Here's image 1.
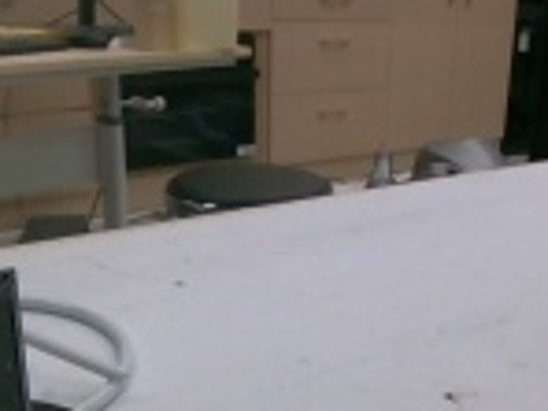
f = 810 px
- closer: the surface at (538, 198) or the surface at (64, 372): The surface at (64, 372)
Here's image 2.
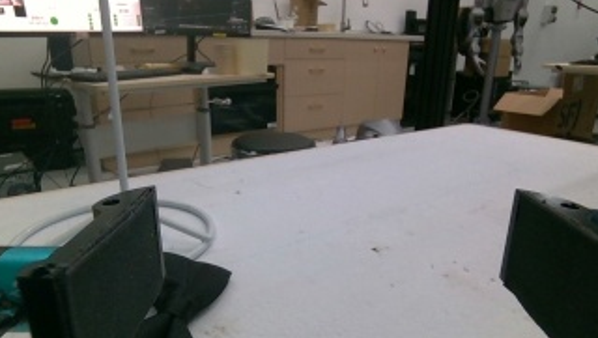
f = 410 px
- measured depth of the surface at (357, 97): 341 centimeters
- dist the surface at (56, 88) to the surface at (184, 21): 107 centimeters
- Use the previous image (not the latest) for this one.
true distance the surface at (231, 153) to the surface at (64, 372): 281 centimeters
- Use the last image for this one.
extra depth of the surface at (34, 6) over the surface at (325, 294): 115 centimeters
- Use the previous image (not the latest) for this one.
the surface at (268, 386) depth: 28 centimeters
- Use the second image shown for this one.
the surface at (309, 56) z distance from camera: 304 centimeters
